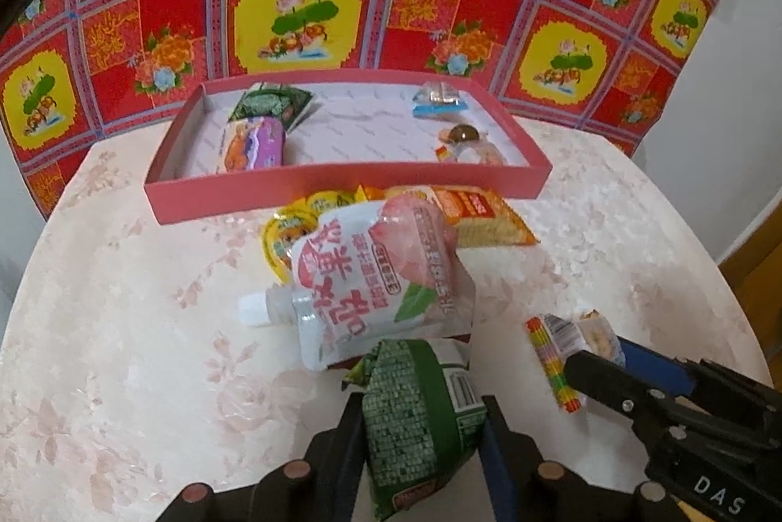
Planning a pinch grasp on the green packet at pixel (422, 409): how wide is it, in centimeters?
Somewhere near 3.8 centimeters.

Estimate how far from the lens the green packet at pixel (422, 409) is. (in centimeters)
10.3 centimeters from the camera.

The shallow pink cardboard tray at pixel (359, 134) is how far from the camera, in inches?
Looks like 10.2 inches.

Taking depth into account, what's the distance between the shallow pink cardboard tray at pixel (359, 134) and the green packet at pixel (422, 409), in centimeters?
Looks like 24.1 centimeters.

